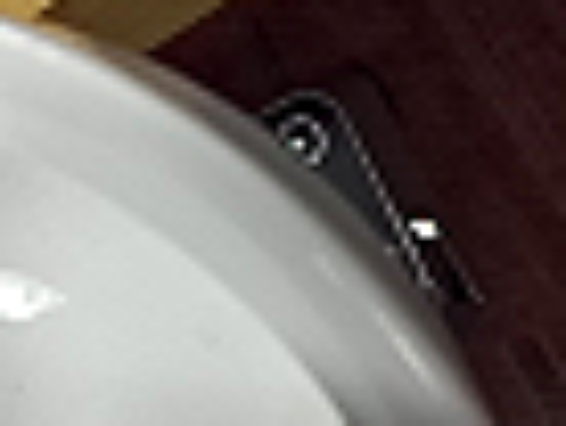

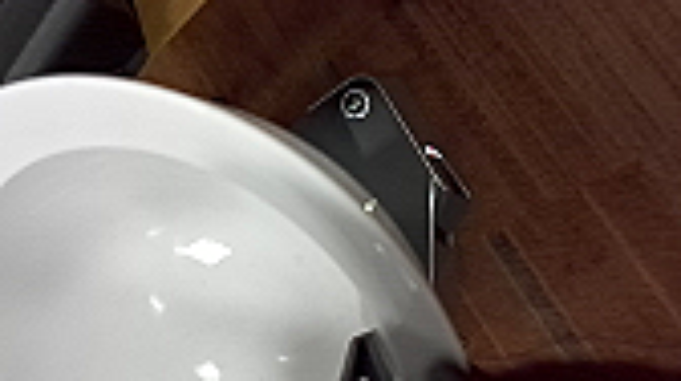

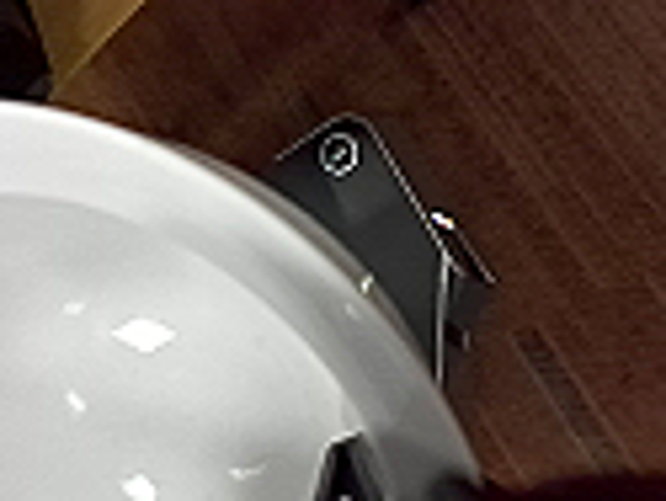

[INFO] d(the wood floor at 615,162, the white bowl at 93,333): 33.1 inches.
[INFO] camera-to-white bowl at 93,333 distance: 6.9 inches.
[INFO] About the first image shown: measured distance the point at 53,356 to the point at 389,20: 36.4 inches.
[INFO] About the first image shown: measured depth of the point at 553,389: 41.7 inches.
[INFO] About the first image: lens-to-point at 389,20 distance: 40.6 inches.
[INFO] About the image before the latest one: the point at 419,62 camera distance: 35.3 inches.
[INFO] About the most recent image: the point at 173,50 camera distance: 42.4 inches.
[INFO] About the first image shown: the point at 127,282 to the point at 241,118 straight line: 2.6 inches.
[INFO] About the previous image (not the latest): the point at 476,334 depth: 37.2 inches.
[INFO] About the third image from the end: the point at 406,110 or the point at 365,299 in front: The point at 365,299.
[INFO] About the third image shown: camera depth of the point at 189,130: 42.8 inches.
